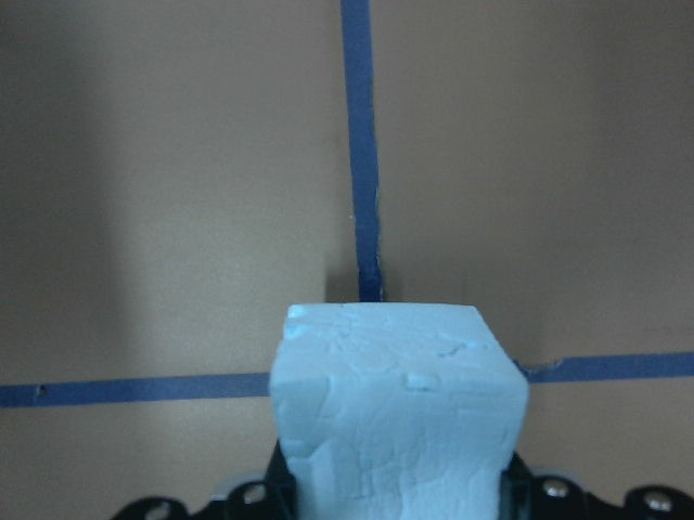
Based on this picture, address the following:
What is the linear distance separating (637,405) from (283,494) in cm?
15.1

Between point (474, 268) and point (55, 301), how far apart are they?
0.547ft

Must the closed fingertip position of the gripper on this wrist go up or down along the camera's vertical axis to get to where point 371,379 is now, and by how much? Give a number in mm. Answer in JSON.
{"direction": "up", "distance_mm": 30}

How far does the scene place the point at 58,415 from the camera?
210 millimetres

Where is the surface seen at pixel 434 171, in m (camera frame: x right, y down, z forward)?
(0.032, -0.033, 0.185)

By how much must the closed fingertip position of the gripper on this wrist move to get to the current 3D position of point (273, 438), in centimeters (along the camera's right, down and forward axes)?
(-4.3, 1.4, 4.4)

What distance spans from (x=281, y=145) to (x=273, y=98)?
0.02 meters

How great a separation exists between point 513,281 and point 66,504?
209mm

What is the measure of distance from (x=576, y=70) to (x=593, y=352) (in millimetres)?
104

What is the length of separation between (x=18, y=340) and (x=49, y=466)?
5.6cm

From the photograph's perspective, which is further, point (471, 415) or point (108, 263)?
point (108, 263)

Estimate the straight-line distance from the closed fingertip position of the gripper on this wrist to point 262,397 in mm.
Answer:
63

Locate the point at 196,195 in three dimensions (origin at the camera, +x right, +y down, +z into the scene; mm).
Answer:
(-58, -25, 192)

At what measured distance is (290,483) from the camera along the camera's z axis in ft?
0.38

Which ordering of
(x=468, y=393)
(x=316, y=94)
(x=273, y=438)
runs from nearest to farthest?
(x=468, y=393)
(x=316, y=94)
(x=273, y=438)

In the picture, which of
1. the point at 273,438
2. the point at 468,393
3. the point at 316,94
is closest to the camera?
the point at 468,393

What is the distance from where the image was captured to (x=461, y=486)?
122 millimetres

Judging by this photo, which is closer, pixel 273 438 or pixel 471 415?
pixel 471 415

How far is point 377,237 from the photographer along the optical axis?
19.0 centimetres

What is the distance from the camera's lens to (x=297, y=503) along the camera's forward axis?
0.380 ft

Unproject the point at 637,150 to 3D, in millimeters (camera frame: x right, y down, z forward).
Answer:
(103, -40, 179)

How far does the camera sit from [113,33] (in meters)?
0.18

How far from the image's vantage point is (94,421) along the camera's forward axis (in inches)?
8.23

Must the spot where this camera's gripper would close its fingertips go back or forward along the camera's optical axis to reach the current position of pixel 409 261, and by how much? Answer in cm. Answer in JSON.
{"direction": "forward", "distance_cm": 3.0}

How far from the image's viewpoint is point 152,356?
0.20 metres

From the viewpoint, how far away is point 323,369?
0.12m
